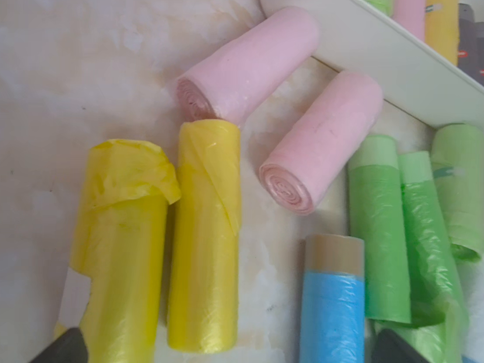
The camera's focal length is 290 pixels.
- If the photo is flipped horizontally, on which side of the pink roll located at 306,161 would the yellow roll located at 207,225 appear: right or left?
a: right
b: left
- a
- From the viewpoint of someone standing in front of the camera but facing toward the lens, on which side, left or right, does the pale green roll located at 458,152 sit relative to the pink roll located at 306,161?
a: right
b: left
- b
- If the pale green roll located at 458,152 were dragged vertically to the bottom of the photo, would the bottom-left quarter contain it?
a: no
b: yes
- a
